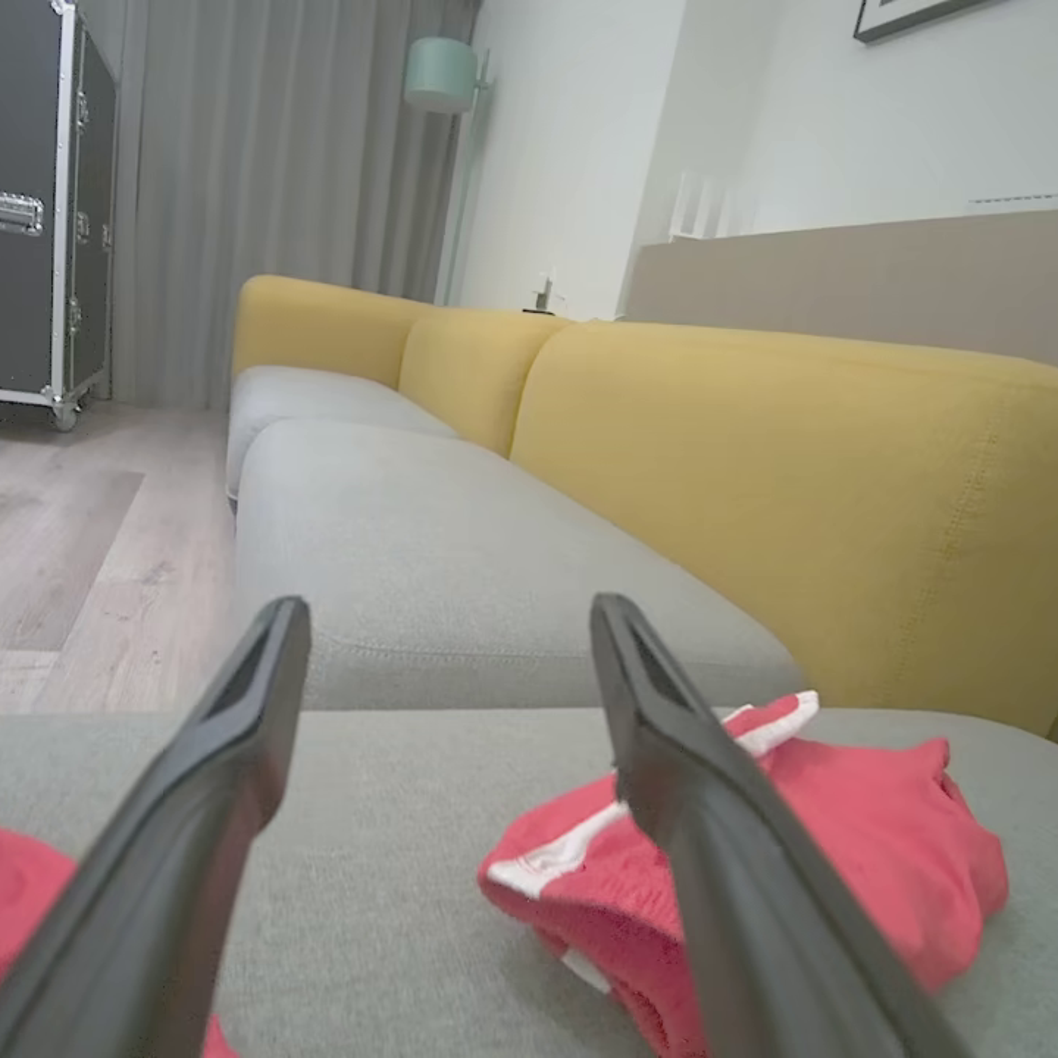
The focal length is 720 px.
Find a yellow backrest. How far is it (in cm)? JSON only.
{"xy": [892, 490], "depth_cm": 74.2}
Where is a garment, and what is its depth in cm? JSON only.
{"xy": [572, 876], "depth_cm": 23.9}
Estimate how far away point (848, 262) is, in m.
1.206
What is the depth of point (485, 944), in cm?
26.5
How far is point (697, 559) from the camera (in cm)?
101.0
